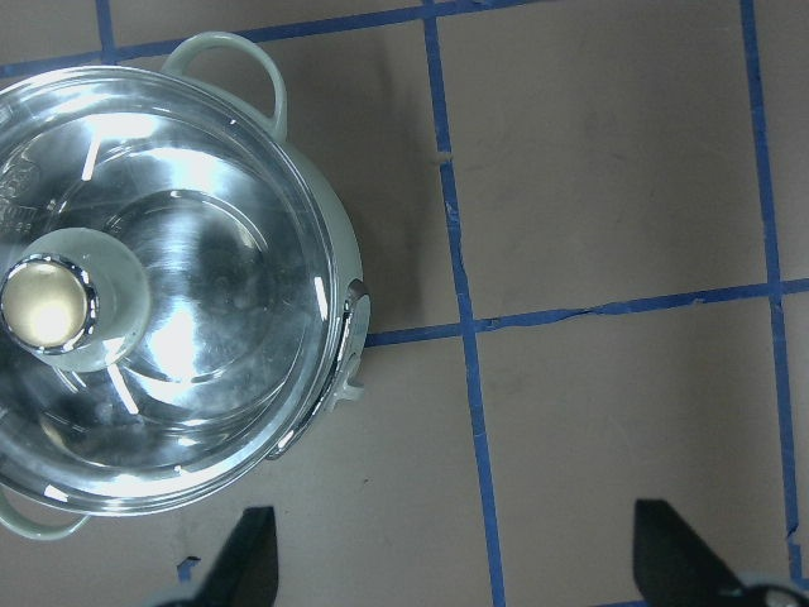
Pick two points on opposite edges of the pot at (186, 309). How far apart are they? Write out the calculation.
True span ≈ 25.2 cm
Opposite edges: (185, 42), (185, 503)
Span in the image = 503 - 42 = 461 px
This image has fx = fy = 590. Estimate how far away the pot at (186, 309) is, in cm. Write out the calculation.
Depth = focal length × true span / span in the image = 590 × 25.2 / 461 = 32.3 cm
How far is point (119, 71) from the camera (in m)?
0.30
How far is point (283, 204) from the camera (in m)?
0.33
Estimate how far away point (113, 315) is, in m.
0.27
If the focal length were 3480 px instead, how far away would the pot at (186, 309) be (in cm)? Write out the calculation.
Depth = focal length × true span / span in the image = 3480 × 25.2 / 461 = 190.2 cm
